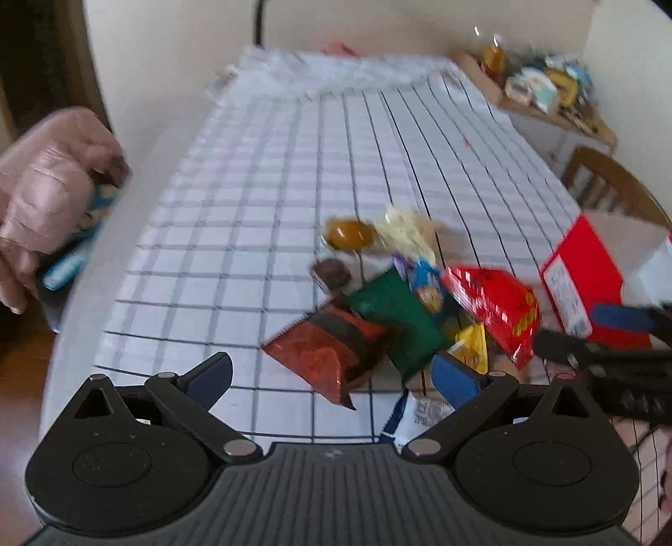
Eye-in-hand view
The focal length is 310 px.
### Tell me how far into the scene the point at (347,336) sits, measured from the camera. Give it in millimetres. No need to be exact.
Roughly 221 millimetres from the viewpoint.

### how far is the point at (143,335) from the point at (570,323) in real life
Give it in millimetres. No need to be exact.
Roughly 455 millimetres.

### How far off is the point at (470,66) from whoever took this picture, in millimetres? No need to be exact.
740 millimetres or so.

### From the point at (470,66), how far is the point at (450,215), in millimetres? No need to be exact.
It's about 725 millimetres.

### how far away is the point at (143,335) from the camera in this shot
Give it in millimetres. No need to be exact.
Estimated at 264 millimetres.

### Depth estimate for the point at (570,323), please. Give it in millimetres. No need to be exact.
279 millimetres from the camera.

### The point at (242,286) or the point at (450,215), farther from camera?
My answer is the point at (450,215).

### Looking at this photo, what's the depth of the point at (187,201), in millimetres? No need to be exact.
Estimated at 381 millimetres.

